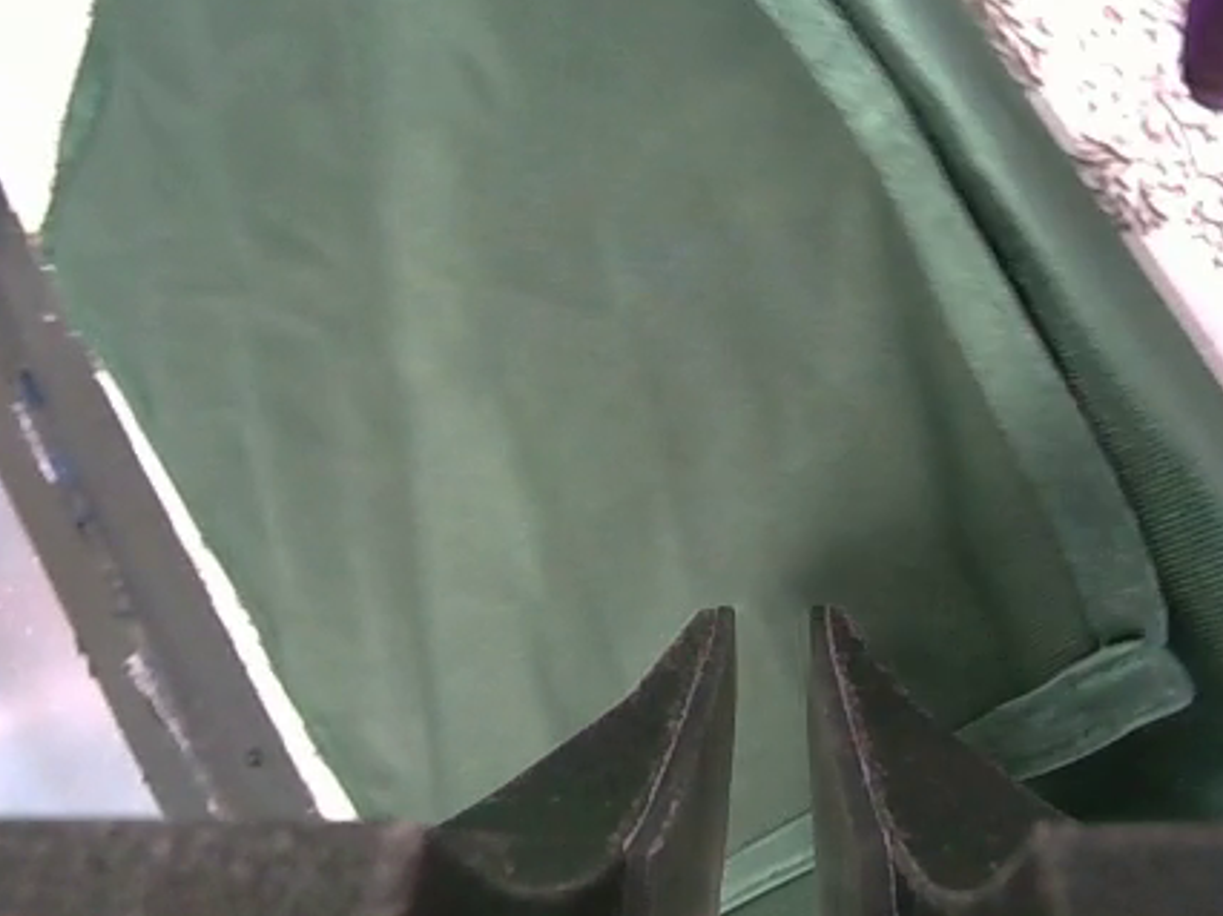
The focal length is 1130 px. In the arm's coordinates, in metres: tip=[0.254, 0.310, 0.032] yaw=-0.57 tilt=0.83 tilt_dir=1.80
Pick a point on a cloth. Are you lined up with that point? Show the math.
Cloth: at (569, 245)
Going straight down, the gripper lands at: (827, 602)
Offset right in the image: about -0.047 m
Offset up in the image: about 0.046 m
Image right, in the arm's axes = (cos(yaw), sin(yaw)) = (cos(-0.57), sin(-0.57)) = (0.842, -0.540)
Image up, in the arm's axes = (-sin(yaw), cos(yaw)) = (0.540, 0.842)
Move = offset right * image right + offset up * image up = -0.047 * (0.842, -0.540) + 0.046 * (0.540, 0.842) = (-0.015, 0.064) m
Target = tip + move = (0.254, 0.310) + (-0.015, 0.064) = (0.239, 0.374) m
Length of the move = sqrt((-0.015)^2 + 0.064^2) = 0.066 m
Lined up (within 0.02 m)? 0.066 >= 0.02, so no
